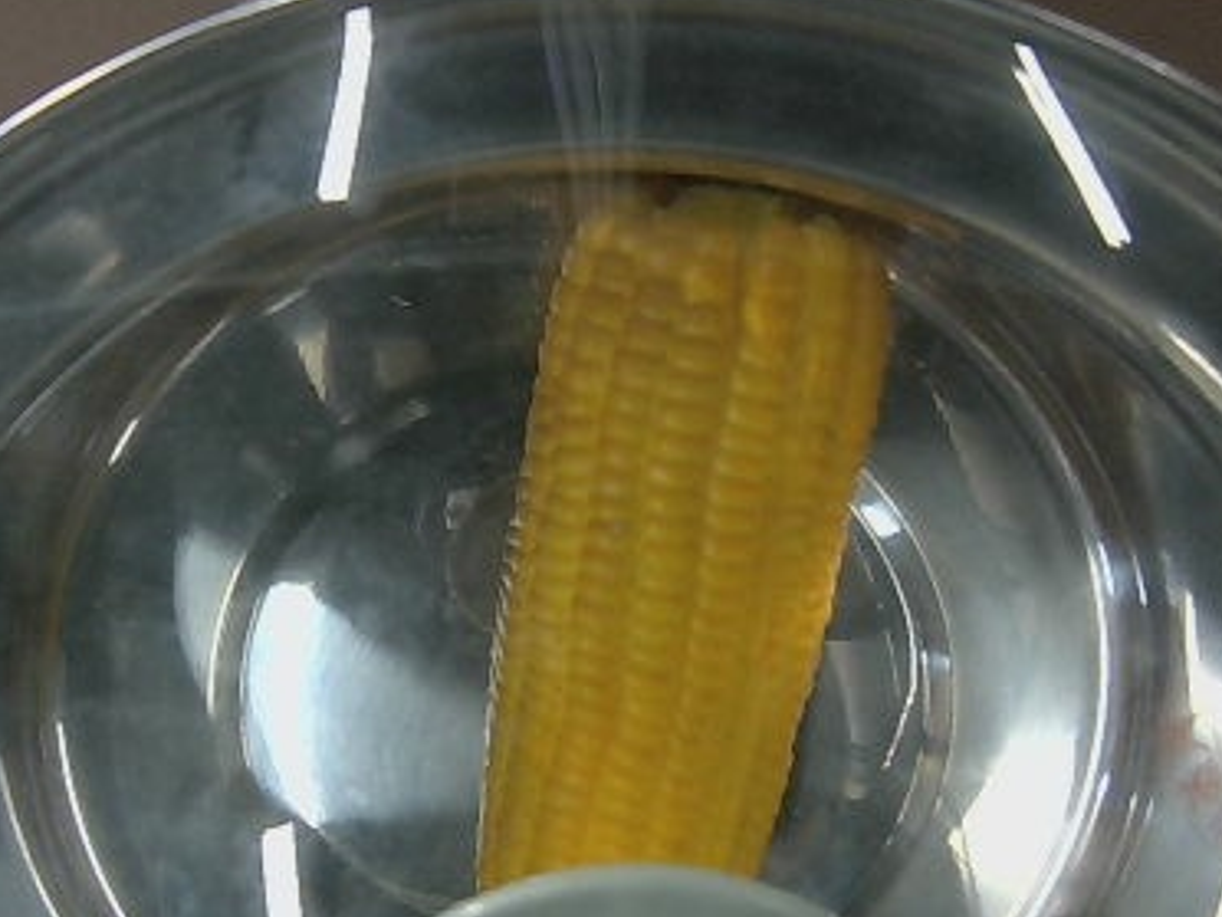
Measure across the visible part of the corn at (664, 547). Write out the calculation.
True span ≈ 4.9 cm
Edges: (512, 520), (839, 579)
Apparent span = √((839 − 512)² + (579 − 520)²) = 332 px
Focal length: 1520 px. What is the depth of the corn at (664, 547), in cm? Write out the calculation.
Distance = focal length × true span / apparent span = 1520 × 4.9 / 332 = 22.4 cm
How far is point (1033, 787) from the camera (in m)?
0.280
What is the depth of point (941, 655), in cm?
28.2
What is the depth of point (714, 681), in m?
0.221
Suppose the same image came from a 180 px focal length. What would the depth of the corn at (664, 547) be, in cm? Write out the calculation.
Distance = focal length × true span / apparent span = 180 × 4.9 / 332 = 2.7 cm
